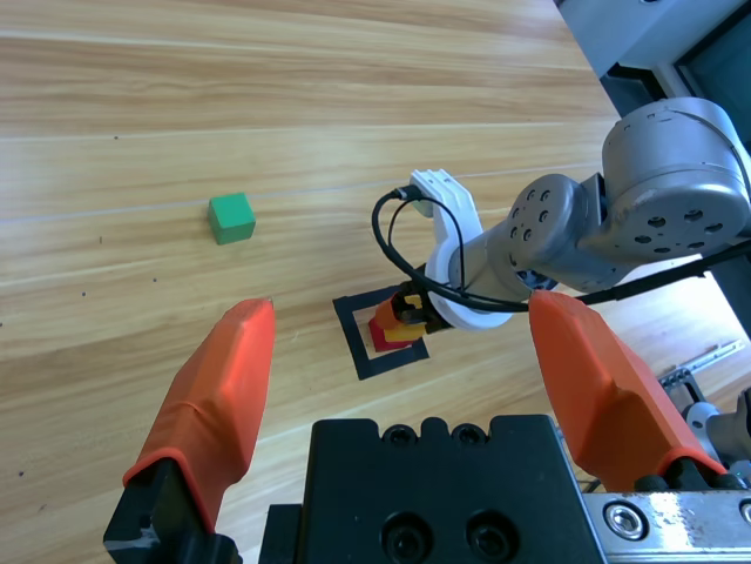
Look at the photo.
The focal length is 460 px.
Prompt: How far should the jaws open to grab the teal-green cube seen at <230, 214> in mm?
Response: That'd be about 47 mm.

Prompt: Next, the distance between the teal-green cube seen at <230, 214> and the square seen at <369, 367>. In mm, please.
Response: Around 236 mm, point to point.

